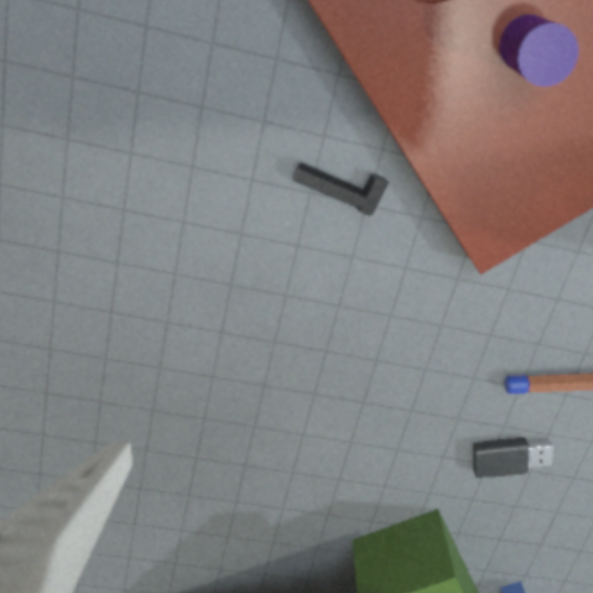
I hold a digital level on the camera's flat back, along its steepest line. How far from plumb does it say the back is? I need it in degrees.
Around 63°.
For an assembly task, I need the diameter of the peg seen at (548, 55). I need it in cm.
Around 2 centimeters.
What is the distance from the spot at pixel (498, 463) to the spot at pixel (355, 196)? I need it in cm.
Around 15 centimeters.
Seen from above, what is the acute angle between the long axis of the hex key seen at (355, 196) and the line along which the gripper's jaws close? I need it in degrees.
Around 24°.
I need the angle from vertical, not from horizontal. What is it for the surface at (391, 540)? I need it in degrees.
Around 0°.
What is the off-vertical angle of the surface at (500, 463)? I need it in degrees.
Around 90°.
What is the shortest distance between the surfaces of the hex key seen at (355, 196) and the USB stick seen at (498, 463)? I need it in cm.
Around 13 centimeters.
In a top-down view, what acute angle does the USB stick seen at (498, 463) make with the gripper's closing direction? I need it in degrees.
Around 5°.
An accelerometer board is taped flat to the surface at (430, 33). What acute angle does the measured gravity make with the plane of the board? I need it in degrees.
Around 90°.
